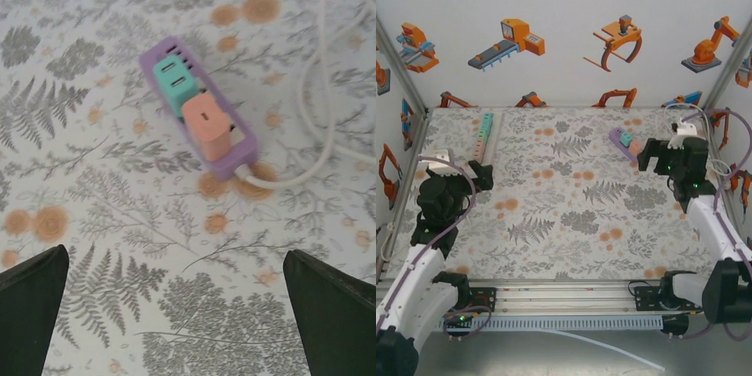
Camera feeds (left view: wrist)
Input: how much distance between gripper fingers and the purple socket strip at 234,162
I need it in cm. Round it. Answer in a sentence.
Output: The purple socket strip at 234,162 sits 18 cm from the gripper's fingertips.
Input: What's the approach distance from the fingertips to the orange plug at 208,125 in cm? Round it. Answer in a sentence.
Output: Looking down the gripper's axis, the fingertips are behind the orange plug at 208,125 by 15 cm.
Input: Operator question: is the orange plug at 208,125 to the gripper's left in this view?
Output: no
